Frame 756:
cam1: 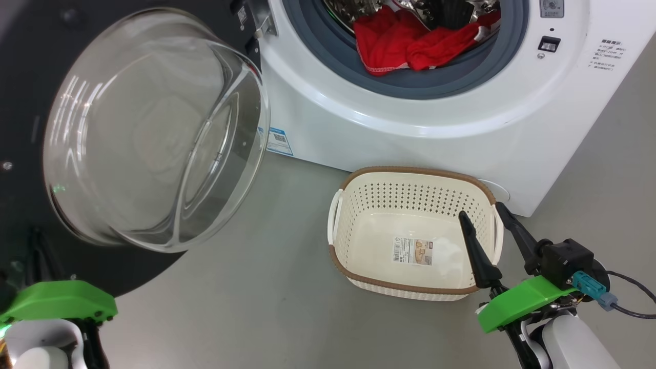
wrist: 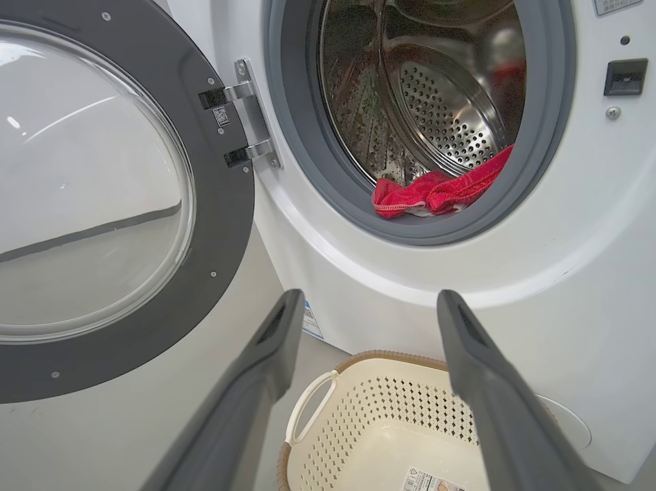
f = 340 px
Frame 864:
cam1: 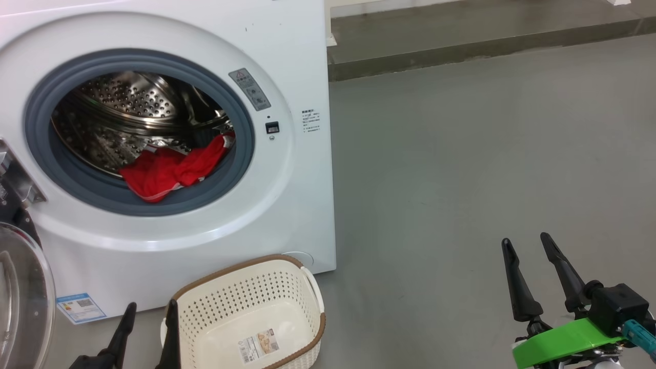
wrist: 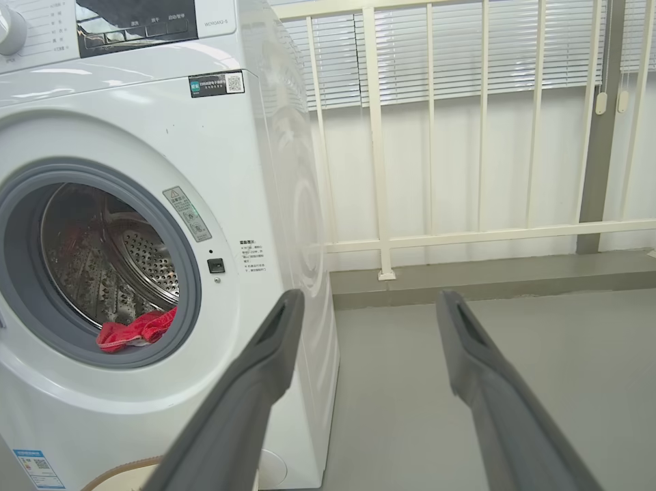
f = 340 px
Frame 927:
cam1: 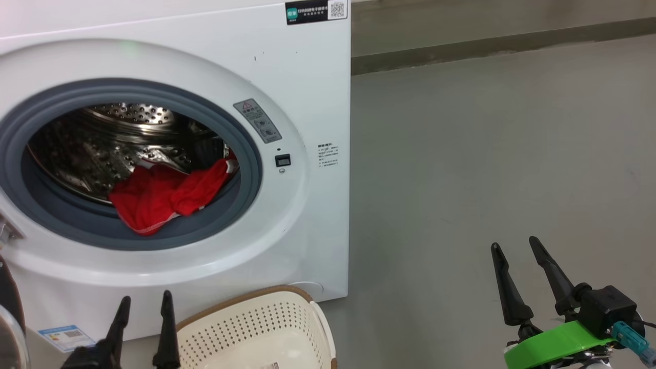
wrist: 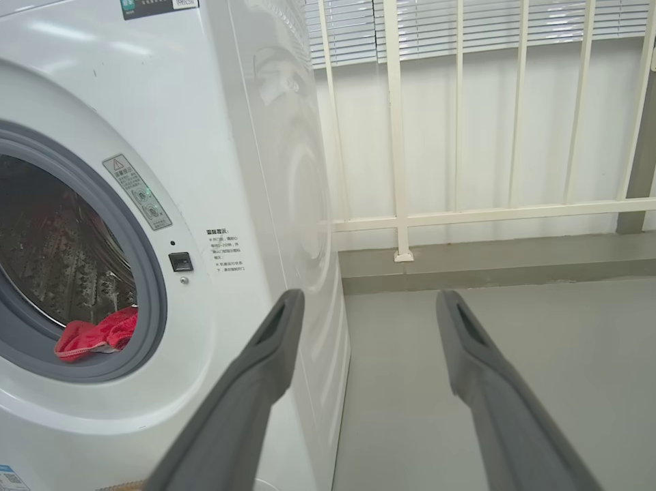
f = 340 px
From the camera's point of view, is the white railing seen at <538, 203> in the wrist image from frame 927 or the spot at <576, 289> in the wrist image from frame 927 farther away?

The white railing seen at <538, 203> in the wrist image from frame 927.

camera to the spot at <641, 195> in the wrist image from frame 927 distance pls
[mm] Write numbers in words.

One thousand one hundred seventy-five millimetres.

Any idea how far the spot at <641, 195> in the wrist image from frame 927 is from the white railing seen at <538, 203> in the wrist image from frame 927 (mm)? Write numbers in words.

Three hundred seventy-eight millimetres.

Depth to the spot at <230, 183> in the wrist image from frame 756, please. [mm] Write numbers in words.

Four hundred eighty-one millimetres.

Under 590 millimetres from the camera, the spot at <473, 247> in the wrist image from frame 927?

No.

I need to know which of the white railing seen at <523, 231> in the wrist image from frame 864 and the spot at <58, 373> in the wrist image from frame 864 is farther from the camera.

The white railing seen at <523, 231> in the wrist image from frame 864.

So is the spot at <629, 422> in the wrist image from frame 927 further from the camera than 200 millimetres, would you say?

Yes.

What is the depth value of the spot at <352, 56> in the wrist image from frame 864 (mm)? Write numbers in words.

One thousand three hundred eighty-eight millimetres.

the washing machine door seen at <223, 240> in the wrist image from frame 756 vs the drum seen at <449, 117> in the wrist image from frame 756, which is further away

The drum.

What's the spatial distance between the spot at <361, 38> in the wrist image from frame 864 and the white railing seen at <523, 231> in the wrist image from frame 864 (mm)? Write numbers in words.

One thousand twenty-eight millimetres.

